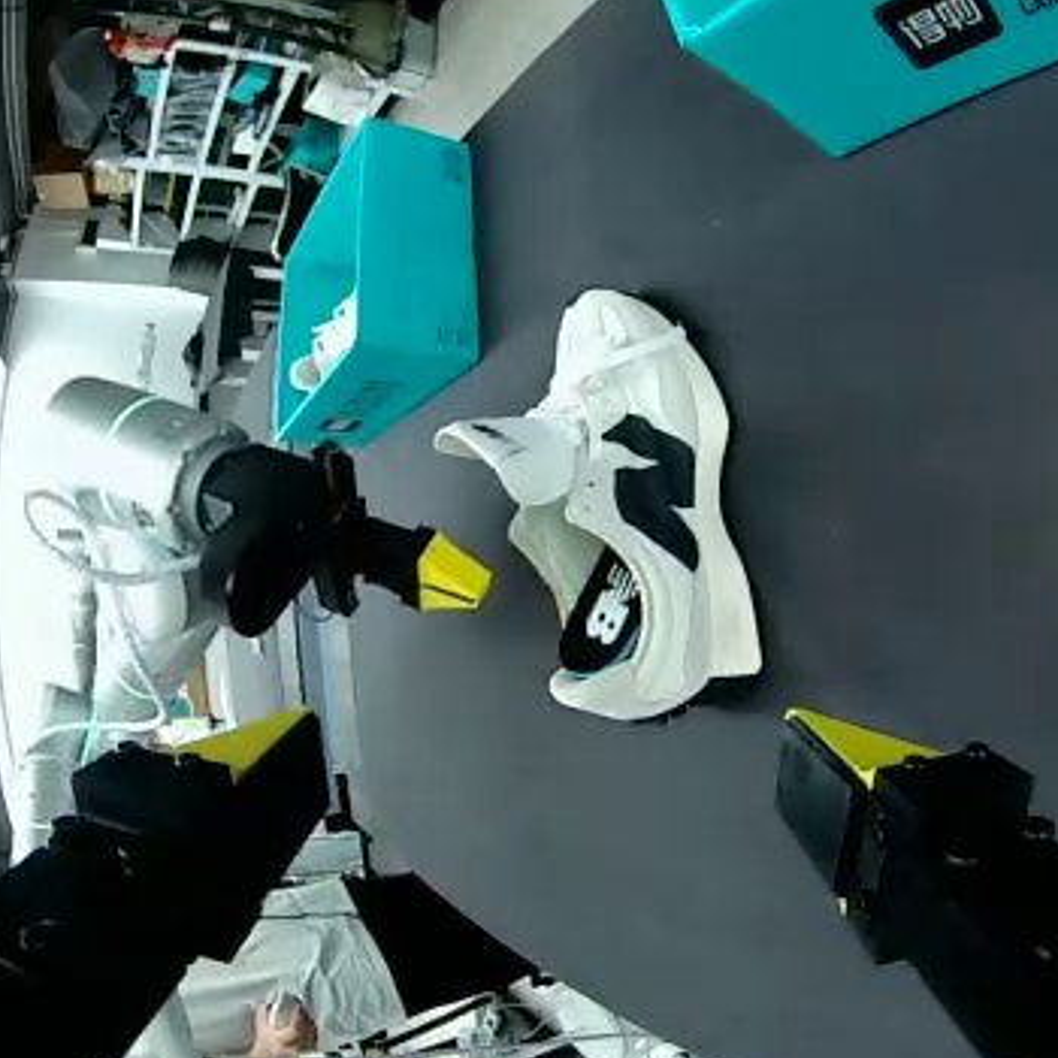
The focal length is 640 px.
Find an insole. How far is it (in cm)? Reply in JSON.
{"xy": [606, 621], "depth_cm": 35.8}
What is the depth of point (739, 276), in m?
0.387
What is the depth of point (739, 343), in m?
0.387
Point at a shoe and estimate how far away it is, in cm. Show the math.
Pixel: (612, 470)
Edges: (522, 551), (722, 458)
Span in the image = √((722 − 522)² + (551 − 458)²) = 221 px
Actual span ≈ 13.6 cm
Distance = focal length × actual span / span in the image = 640 × 13.6 / 221 = 39.4 cm
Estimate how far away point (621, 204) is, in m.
0.478
